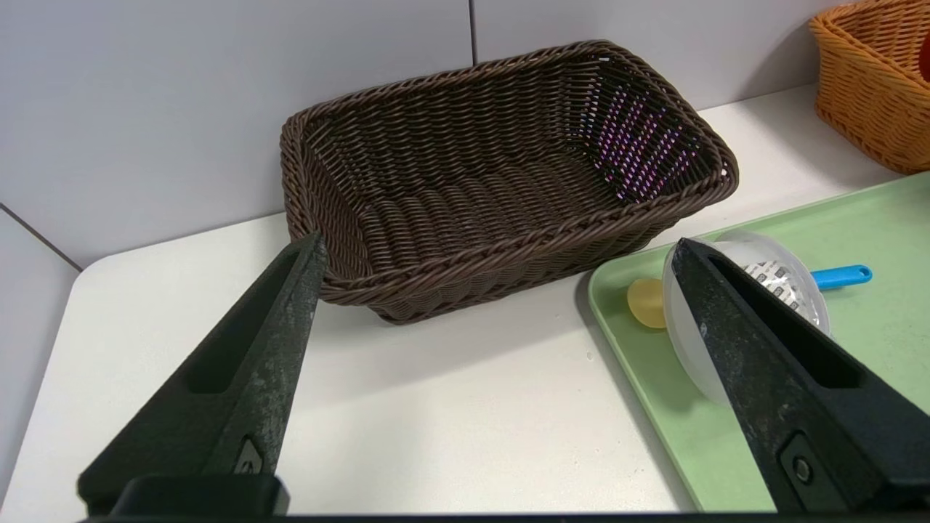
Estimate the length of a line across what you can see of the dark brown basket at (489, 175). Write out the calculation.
True size: about 29.7 cm
Opposite edges: (290, 233), (703, 120)
Apparent size = sqrt((703 - 290)^2 + (233 - 120)^2) = 428 px
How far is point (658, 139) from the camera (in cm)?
36.7
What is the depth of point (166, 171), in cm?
39.5
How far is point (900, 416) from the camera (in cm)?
6.8
